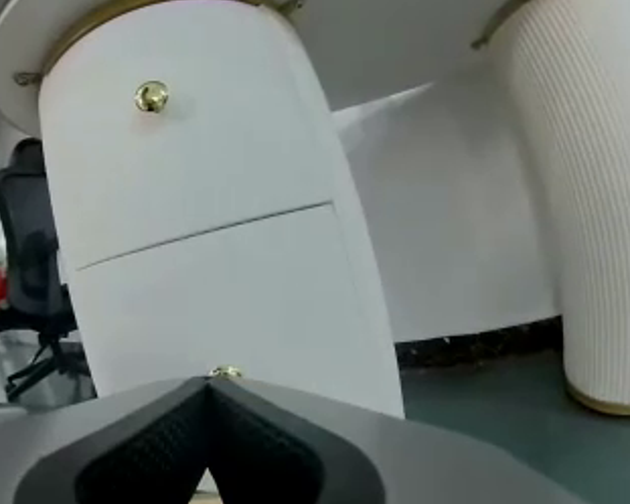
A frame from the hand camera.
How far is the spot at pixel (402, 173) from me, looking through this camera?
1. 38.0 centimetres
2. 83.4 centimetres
2
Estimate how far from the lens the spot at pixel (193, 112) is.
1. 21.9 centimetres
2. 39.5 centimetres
1
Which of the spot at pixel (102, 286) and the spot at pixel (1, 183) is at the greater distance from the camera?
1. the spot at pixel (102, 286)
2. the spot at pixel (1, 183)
2
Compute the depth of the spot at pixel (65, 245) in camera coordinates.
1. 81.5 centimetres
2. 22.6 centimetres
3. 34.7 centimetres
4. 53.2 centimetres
2
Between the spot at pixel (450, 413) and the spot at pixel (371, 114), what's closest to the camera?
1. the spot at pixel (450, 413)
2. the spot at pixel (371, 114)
1
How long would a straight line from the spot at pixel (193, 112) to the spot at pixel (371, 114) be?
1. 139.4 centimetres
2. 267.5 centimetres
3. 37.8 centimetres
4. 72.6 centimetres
4
